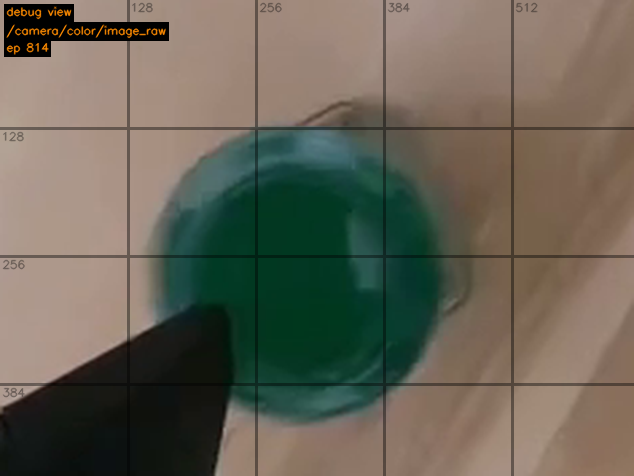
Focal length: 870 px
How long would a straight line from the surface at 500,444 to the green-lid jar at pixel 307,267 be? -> Estimated: 13.6cm.
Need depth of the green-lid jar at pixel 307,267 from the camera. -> Maybe 12.4cm.
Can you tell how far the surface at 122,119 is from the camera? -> About 24.3cm.
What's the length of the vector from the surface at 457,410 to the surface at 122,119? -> 12.1cm or so.
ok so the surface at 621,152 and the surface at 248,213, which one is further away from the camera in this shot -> The surface at 621,152, it's more distant.
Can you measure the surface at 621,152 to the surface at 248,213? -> Around 13.3cm.
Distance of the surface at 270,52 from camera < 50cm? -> yes
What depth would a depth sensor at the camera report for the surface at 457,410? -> I'd estimate 23.9cm.
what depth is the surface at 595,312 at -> Roughly 22.9cm from the viewpoint.
